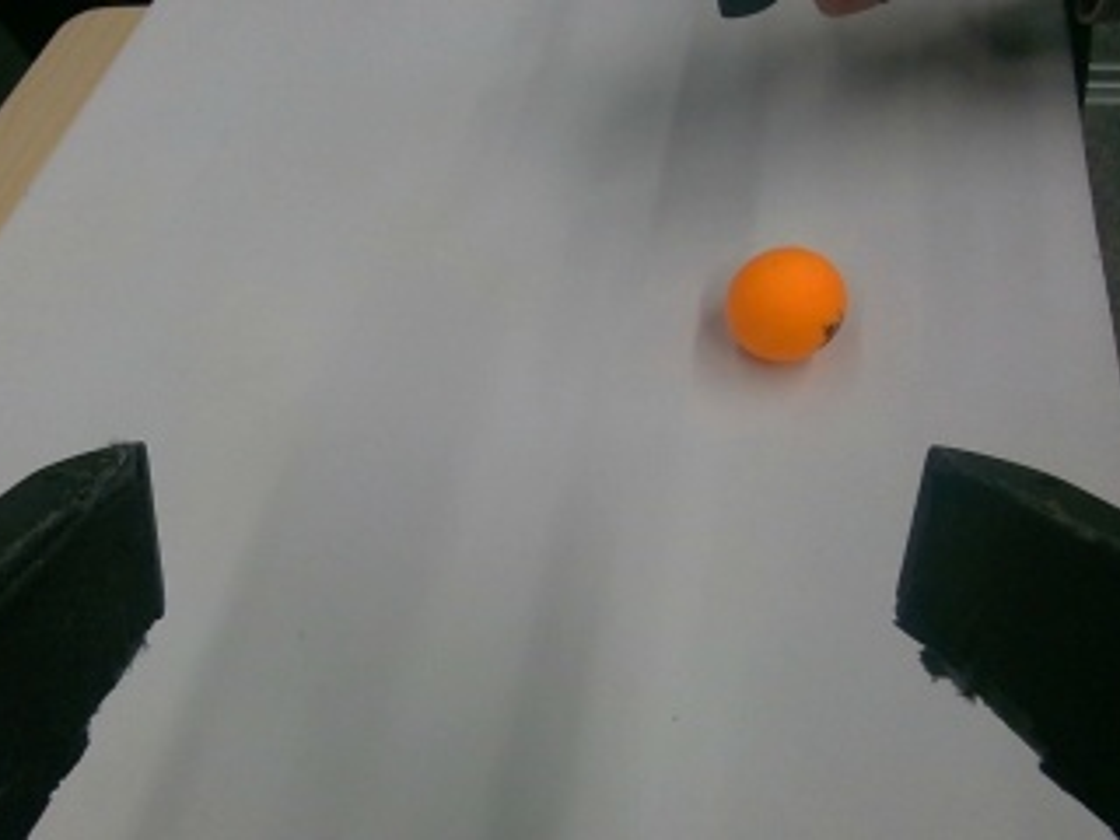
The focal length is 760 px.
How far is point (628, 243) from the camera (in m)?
0.319
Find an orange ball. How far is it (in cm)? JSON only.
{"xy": [789, 295], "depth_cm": 25.4}
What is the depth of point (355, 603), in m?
0.264
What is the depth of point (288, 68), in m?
0.422
